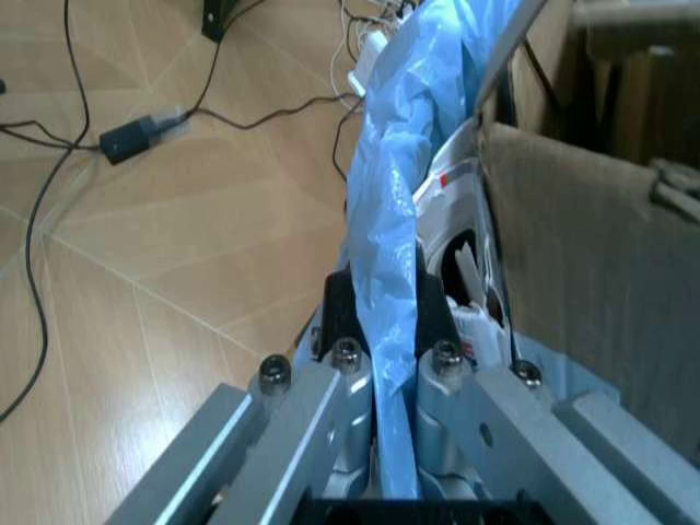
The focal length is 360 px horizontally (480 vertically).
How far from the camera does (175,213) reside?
839 mm

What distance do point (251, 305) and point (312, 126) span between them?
50.9cm

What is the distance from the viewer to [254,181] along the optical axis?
0.963 metres

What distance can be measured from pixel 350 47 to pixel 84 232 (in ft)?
3.340

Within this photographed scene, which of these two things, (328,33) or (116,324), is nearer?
(116,324)

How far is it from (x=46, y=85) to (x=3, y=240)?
32.0 cm

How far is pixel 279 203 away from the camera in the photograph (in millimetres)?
969

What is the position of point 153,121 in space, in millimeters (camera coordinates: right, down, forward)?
(-486, -260, 869)

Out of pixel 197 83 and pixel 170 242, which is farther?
pixel 197 83

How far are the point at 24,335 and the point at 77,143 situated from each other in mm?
347

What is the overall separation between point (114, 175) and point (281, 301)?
444 millimetres

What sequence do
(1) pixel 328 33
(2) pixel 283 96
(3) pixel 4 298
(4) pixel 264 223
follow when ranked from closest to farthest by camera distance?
(3) pixel 4 298 < (4) pixel 264 223 < (2) pixel 283 96 < (1) pixel 328 33

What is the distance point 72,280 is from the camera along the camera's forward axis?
0.702 meters

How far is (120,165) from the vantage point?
2.718ft

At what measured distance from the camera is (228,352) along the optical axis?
773 millimetres

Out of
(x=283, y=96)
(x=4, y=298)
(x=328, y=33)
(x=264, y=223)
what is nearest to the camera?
(x=4, y=298)

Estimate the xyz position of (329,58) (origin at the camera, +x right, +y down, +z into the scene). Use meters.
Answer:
(-0.072, -0.556, 1.287)

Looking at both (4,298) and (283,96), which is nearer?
(4,298)

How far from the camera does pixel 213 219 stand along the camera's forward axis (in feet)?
2.870

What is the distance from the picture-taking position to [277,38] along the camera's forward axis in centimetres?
121.1

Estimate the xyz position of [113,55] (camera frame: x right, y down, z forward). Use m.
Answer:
(-0.628, -0.411, 0.928)

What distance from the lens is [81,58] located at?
88.8 centimetres

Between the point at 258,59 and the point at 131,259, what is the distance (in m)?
0.641
